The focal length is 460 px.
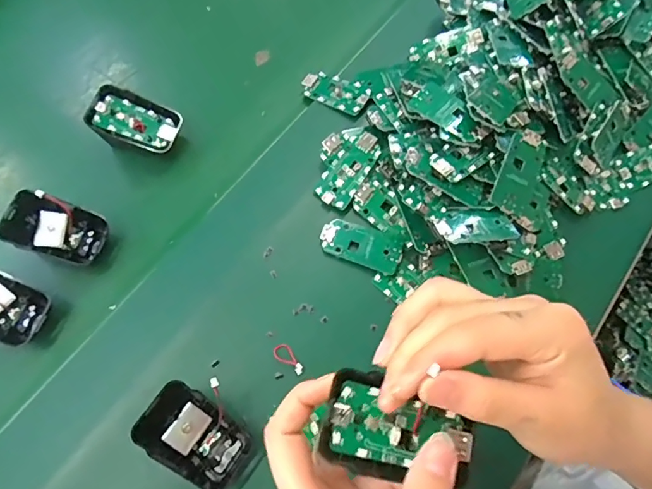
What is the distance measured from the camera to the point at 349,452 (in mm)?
217

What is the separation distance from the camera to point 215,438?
1.013 ft

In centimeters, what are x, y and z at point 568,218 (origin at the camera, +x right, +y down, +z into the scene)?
(19.7, -2.1, 37.8)

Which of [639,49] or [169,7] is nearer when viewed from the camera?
[639,49]

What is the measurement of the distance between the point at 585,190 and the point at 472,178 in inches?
4.40

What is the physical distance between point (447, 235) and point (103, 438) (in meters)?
0.28

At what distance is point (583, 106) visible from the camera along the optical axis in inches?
15.84

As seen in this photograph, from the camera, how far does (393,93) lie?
15.72 inches

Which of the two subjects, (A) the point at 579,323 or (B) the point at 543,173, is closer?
(A) the point at 579,323

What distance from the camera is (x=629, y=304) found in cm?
67.4

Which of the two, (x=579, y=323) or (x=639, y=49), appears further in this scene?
(x=639, y=49)

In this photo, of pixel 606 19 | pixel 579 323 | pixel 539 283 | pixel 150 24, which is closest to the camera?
pixel 579 323

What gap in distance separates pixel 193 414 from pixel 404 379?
16.8 centimetres

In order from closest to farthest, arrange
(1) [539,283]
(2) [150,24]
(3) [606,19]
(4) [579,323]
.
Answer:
(4) [579,323] < (1) [539,283] < (3) [606,19] < (2) [150,24]

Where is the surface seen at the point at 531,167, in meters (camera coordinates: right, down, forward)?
(0.156, -0.059, 0.355)

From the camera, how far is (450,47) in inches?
16.70

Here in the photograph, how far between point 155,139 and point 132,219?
7.0cm

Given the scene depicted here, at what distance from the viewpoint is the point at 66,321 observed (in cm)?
36.3

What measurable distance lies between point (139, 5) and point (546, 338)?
103.1 cm

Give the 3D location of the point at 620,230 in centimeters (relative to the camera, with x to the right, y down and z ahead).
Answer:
(24.3, -1.1, 38.4)

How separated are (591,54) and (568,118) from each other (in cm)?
6.7

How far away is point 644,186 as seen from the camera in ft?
1.30

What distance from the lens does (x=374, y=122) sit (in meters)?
0.39
